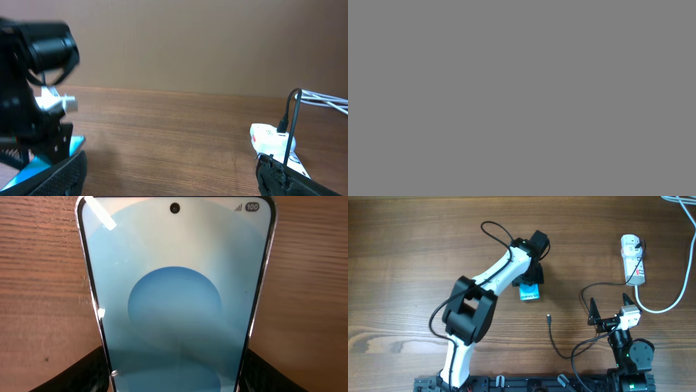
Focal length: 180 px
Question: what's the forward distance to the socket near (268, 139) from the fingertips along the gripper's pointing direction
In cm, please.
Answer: 19 centimeters.

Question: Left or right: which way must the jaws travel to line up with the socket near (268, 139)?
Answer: Right.

